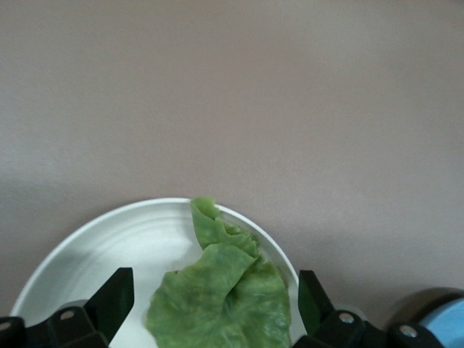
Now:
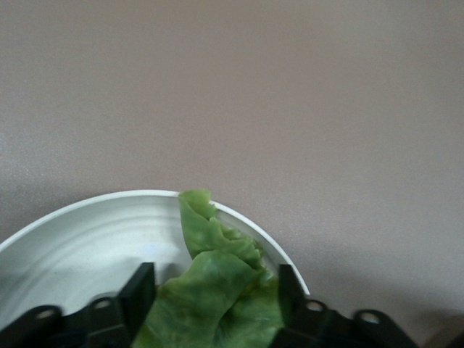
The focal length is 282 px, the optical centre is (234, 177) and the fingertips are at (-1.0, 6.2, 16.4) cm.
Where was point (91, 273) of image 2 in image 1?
[125, 263]
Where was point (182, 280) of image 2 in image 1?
[195, 266]
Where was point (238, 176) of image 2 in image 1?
[237, 181]
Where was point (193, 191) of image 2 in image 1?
[201, 198]
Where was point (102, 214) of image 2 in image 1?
[130, 217]
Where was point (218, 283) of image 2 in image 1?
[223, 268]
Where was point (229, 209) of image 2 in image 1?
[230, 211]
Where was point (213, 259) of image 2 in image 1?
[219, 250]
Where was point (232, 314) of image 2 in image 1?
[235, 291]
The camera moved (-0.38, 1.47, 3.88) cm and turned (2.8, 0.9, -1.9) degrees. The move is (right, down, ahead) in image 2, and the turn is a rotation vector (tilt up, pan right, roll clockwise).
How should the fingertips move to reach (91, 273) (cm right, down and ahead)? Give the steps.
In image 1: (125, 263)
Lens distortion: small
Without the rotation = (125, 263) rotated by (-2.8, -0.9, 1.9) degrees = (115, 275)
Parallax in x = 115 - 91 = 24 px
Pixels from centre = 115 - 234 = -119 px
Depth = (focal length × move right - pixels from centre × move ahead) / parallax = (282 × (-0.38) - (-119) × 3.88) / 24 = (-107.16 - (-461.72)) / 24 = 354.56 / 24 = 14.8 cm
Right of the camera = (x - centre x) × depth / focal length = (91 - 234) × 14.8 / 282 = -7.5 cm
Down from the camera = (y - centre y) × depth / focal length = (273 - 177) × 14.8 / 282 = 5.0 cm
Offset = (right, down, depth) - fingertips = (-7.5, 5.0, 14.8) - (-1.0, 6.2, 16.4) = (-6.5, -1.2, -1.6) cm
Is that point where the fingertips would close? no
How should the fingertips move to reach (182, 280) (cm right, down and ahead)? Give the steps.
In image 1: (195, 266)
Lens distortion: small
Without the rotation = (195, 266) rotated by (-2.8, -0.9, 1.9) degrees = (187, 280)
Parallax in x = 187 - 182 = 5 px, too small to triangulate
Depth ≈ 14.6 cm
Right of the camera = (x - centre x) × depth / focal length = (182 - 234) × 14.6 / 282 = -2.7 cm
Down from the camera = (y - centre y) × depth / focal length = (280 - 177) × 14.6 / 282 = 5.3 cm
Offset = (right, down, depth) - fingertips = (-2.7, 5.3, 14.6) - (-1.0, 6.2, 16.4) = (-1.7, -0.9, -1.8) cm
Is that point where the fingertips would close? maybe
